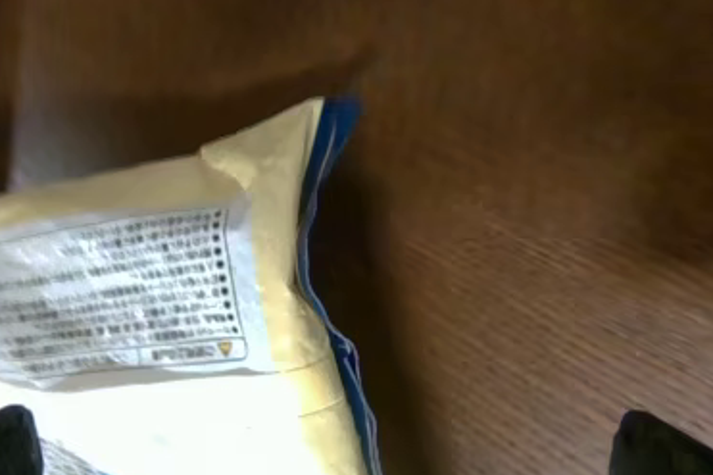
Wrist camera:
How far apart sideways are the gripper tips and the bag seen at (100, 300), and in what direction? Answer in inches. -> Left: 2.1 inches
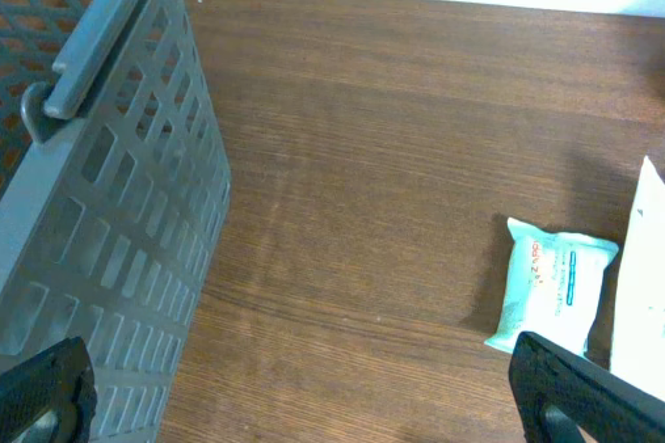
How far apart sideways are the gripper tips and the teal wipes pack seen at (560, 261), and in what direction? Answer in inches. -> Right: 8.1 inches
